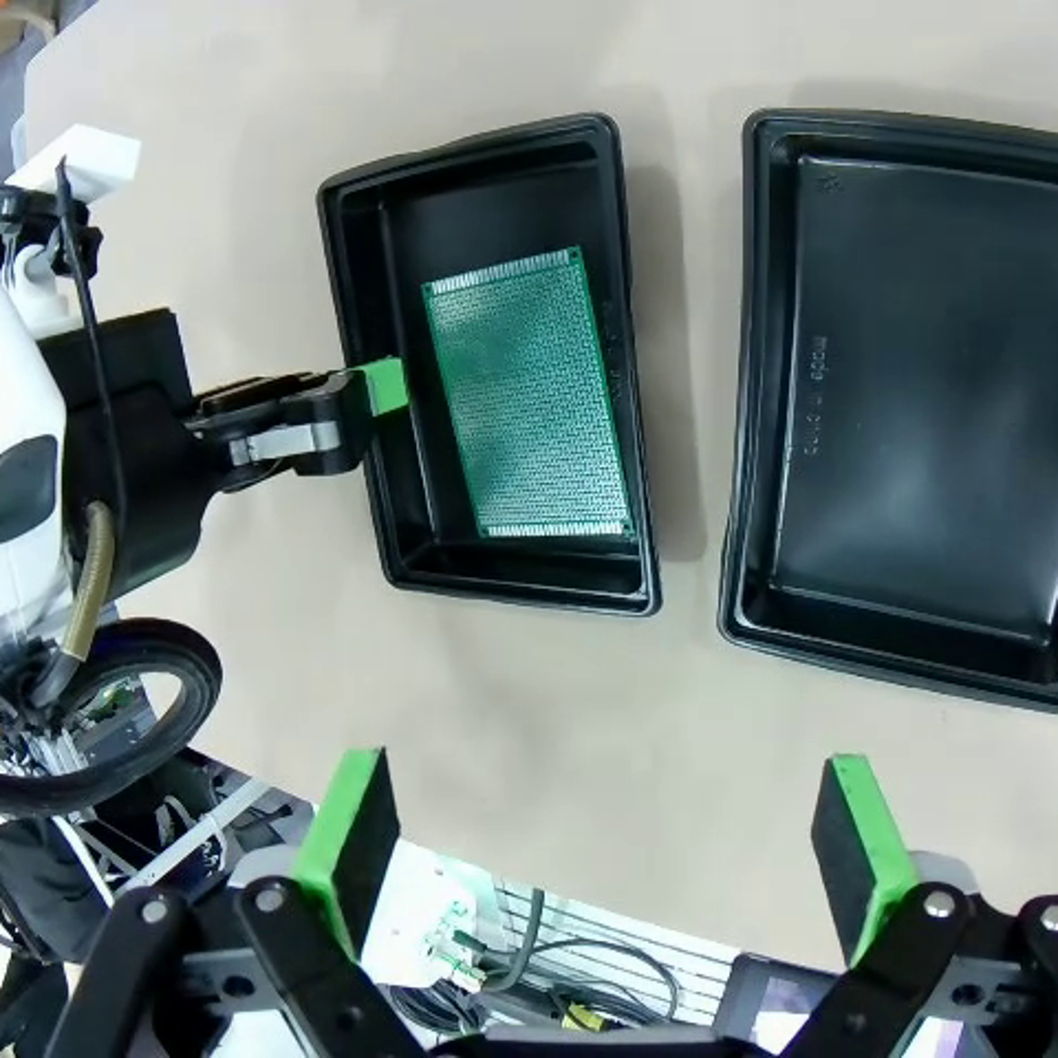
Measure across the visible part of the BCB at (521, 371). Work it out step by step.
Real size ≈ 12.0 cm
Opposite edges: (500, 265), (554, 536)
Size in the image = √((554 - 500)² + (536 - 265)²) = 276 px
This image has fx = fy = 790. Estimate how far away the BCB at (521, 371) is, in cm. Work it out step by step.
Distance from the camera = focal length × real size / size in the image = 790 × 12.0 / 276 = 34.3 cm
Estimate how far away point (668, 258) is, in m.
0.28
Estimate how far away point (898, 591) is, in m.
0.29
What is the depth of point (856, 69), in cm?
22.3
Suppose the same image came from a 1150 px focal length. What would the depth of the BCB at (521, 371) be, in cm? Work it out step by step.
Distance from the camera = focal length × real size / size in the image = 1150 × 12.0 / 276 = 50.0 cm
